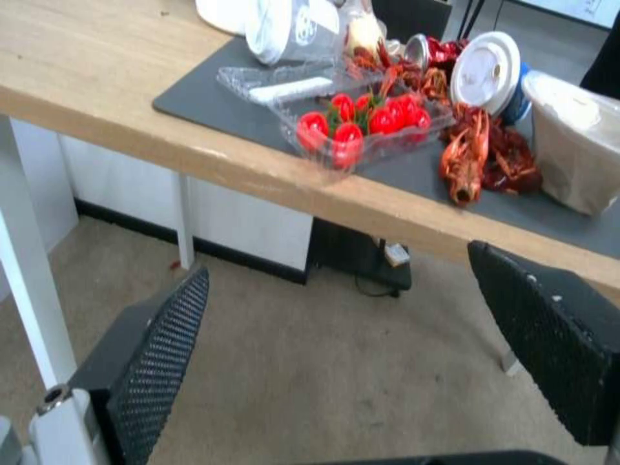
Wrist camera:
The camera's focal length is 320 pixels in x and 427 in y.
Question: At what distance from the camera does point column 8, row 371 appear?
(a) 1.63 m (b) 0.80 m
Answer: b

Question: Need depth of point column 389, row 351 from the camera.
(a) 2.20 m (b) 1.08 m (c) 4.45 m (d) 9.01 m
Answer: b

Question: Measure how far point column 578, row 74 and point column 336, row 312 are from each other.
(a) 1.56 m (b) 2.80 m
Answer: b

Question: Are the camera and point column 227, row 137 separated by more than 0.2 m?
(a) No (b) Yes
Answer: b

Question: Please identify which of point column 259, row 256 and point column 578, row 74 is nearest the camera.
(a) point column 259, row 256 (b) point column 578, row 74
Answer: a

Question: Depth to point column 265, row 349, please.
(a) 1.50 m (b) 0.99 m
Answer: b

Question: Estimate how far from the lens point column 336, row 312 is.
(a) 4.02 m (b) 1.15 m (c) 2.15 m (d) 0.61 m
Answer: b

Question: I'm wondering how far point column 259, row 256 is from point column 227, row 137.
(a) 0.91 m (b) 1.44 m
Answer: a

